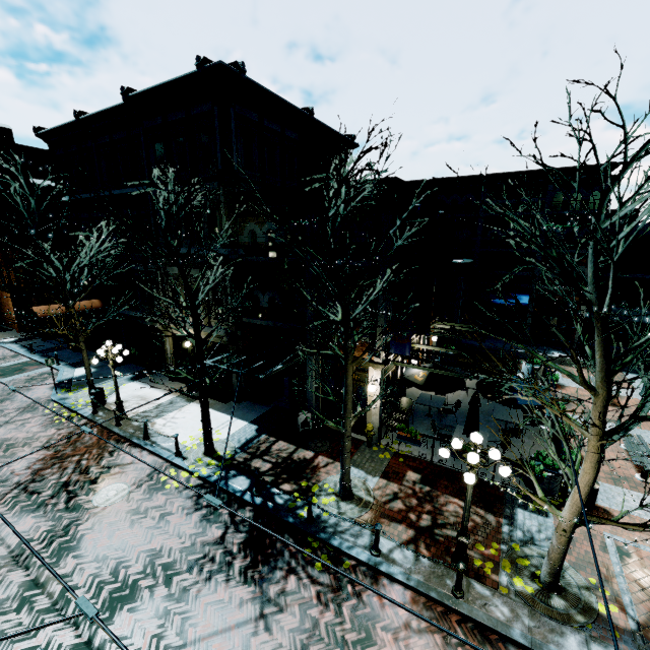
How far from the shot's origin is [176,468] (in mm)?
11734

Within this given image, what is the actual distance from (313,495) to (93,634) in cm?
581

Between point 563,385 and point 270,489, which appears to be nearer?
point 270,489

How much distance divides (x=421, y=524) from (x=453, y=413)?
6.19 meters

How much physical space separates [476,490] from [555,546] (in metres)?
3.50

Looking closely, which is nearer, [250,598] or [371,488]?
[250,598]

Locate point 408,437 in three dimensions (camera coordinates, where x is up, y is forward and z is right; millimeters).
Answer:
(-4074, 11797, 3041)

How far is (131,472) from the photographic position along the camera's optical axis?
11516 millimetres

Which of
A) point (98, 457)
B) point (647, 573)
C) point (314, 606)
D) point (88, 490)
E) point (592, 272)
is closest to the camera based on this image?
point (592, 272)

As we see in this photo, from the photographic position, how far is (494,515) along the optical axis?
9648 mm

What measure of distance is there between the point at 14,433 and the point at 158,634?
39.9 ft

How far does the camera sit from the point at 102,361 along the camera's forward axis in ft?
71.4

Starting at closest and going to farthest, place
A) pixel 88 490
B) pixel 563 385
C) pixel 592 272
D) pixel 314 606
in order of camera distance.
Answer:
1. pixel 592 272
2. pixel 314 606
3. pixel 88 490
4. pixel 563 385

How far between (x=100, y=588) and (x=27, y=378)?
1726 cm

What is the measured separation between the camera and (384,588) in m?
7.71

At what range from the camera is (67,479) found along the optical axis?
11.2 meters

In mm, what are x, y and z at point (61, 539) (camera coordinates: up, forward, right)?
(-5897, 8922, -7235)

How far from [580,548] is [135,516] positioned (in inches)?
491

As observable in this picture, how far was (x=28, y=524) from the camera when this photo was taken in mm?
9398

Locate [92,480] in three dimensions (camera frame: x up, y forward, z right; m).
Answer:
(-5.34, 11.12, -7.94)

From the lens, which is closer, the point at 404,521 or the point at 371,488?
the point at 404,521

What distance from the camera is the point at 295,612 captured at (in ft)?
23.6

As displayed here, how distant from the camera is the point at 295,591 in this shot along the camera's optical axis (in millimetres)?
7637
